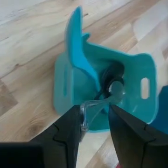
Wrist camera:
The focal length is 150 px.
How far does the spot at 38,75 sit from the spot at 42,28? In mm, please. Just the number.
60
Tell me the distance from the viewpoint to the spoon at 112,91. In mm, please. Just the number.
227
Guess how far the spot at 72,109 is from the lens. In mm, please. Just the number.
95
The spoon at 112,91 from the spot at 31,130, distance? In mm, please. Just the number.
124
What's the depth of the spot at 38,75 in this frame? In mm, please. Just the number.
180
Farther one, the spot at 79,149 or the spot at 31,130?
spot at 79,149
